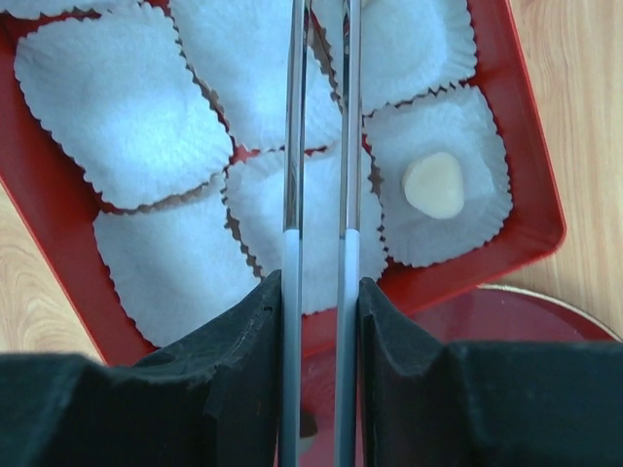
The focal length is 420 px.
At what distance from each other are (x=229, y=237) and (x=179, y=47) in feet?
0.29

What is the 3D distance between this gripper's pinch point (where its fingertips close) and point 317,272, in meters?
0.07

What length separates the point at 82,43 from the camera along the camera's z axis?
184mm

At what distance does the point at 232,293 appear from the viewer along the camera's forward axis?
218mm

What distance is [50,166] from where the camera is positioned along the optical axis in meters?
0.19

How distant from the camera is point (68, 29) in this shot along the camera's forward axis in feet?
0.60

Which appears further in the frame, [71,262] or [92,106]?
[92,106]

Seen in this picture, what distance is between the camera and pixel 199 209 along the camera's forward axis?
0.675 feet

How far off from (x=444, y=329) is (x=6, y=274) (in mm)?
238

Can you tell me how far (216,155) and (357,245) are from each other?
10.8 cm

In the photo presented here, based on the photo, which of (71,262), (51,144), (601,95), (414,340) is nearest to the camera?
(414,340)

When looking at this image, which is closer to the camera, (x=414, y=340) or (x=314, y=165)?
(x=414, y=340)

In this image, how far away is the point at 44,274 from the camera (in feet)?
0.74

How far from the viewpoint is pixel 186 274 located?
0.706 feet

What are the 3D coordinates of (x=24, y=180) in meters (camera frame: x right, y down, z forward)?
(-0.109, -0.020, 0.165)

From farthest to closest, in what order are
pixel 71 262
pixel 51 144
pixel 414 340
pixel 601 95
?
pixel 601 95
pixel 51 144
pixel 71 262
pixel 414 340

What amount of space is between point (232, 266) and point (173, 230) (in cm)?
3.3

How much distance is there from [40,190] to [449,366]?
0.19m

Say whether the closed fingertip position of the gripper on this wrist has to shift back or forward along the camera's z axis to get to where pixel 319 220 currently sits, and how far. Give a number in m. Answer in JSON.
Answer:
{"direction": "forward", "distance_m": 0.059}

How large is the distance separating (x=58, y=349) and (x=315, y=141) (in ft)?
0.58

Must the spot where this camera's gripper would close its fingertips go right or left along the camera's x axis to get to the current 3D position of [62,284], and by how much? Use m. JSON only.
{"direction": "left", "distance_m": 0.096}

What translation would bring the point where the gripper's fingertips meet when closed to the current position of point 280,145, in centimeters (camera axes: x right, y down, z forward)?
(-1.8, -5.8, 4.6)

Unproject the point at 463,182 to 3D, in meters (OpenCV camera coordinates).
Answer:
(0.079, -0.027, 0.212)

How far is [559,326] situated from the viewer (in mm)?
244

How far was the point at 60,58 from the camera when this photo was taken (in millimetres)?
186

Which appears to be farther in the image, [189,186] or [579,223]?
[579,223]

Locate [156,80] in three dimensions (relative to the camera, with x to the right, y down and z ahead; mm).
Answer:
(-70, -69, 193)
